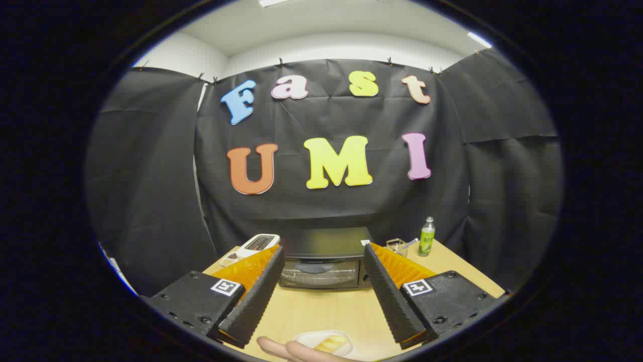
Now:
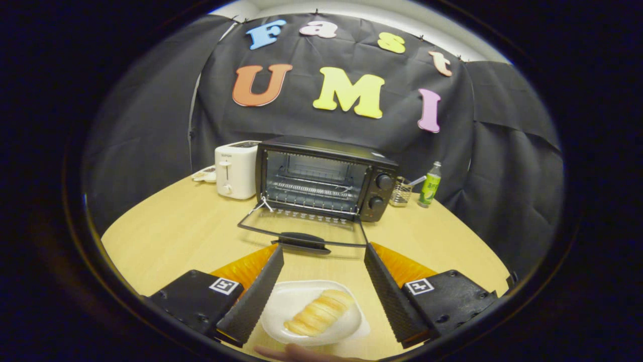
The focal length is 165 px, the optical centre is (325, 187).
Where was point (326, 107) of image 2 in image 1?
[319, 186]
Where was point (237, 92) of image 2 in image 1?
[235, 179]
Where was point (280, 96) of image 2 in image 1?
[275, 181]
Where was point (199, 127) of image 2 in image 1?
[212, 213]
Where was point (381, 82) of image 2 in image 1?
[364, 142]
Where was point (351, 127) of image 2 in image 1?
[346, 199]
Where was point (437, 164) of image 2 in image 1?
[429, 219]
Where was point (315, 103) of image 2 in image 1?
[309, 184]
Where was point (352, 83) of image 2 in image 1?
[337, 153]
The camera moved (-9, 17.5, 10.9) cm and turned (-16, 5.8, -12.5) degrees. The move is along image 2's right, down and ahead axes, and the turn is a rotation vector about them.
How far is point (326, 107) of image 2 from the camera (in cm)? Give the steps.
Same point in image 1: (319, 186)
Lens distortion: too large to triangulate
Depth by eye ~ 69.4 cm
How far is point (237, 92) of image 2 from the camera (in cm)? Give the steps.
Same point in image 1: (235, 179)
Lens distortion: too large to triangulate
Depth by eye ~ 61.5 cm
